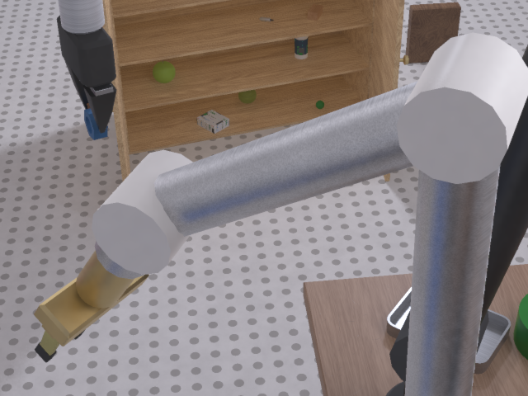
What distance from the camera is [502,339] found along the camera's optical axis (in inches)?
48.06

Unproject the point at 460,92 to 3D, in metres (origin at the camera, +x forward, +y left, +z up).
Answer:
(0.568, -0.121, 0.064)

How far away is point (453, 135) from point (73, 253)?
203.9 centimetres

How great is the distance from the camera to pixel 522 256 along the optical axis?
247.7cm

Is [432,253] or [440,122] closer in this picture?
[440,122]

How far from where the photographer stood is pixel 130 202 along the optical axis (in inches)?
28.28

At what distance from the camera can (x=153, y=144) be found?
2.914 m

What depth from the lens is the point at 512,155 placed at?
32.39 inches

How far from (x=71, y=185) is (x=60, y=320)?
1972 mm

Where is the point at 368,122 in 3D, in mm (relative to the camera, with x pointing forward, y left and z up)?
(627, -71, 51)

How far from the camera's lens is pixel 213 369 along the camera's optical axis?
2177mm

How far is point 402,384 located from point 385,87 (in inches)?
64.58

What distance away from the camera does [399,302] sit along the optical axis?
4.191ft

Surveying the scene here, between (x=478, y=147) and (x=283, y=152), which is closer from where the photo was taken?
(x=478, y=147)

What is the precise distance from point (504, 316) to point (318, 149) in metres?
0.697

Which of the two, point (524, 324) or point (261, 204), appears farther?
point (524, 324)

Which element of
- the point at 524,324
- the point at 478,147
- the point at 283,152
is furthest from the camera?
the point at 524,324

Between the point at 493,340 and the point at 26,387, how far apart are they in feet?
4.154

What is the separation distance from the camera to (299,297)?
93.16 inches

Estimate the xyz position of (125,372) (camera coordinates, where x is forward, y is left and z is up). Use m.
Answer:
(2.173, 0.324, -0.409)

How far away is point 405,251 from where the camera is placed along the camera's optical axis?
250.3 centimetres

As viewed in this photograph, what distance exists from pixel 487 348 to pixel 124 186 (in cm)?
67.0

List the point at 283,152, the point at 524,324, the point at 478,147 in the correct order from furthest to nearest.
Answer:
the point at 524,324 → the point at 283,152 → the point at 478,147
